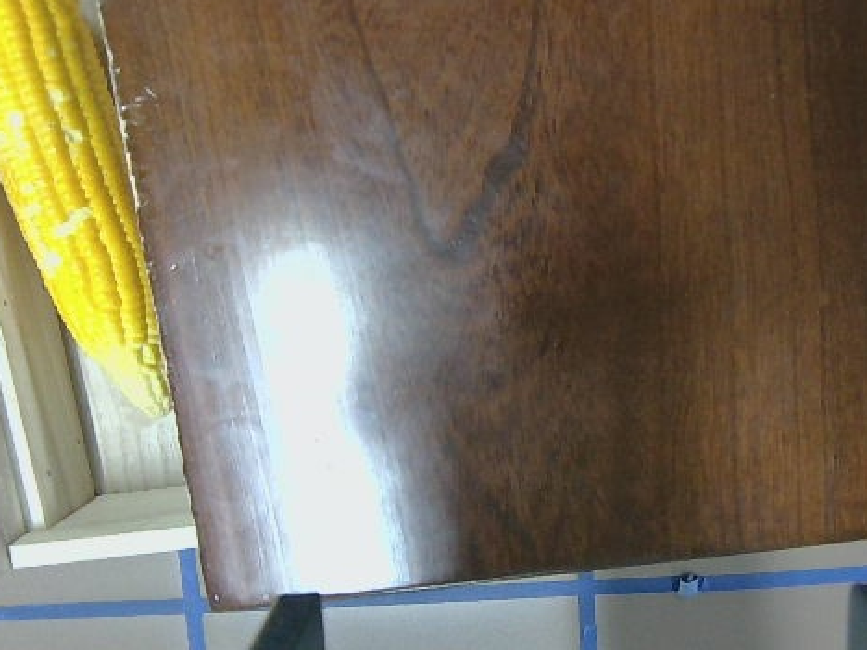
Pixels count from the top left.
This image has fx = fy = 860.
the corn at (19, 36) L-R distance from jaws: left: 0.193 m
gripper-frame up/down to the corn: up: 0.135 m
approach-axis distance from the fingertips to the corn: 0.167 m
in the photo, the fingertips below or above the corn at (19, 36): below
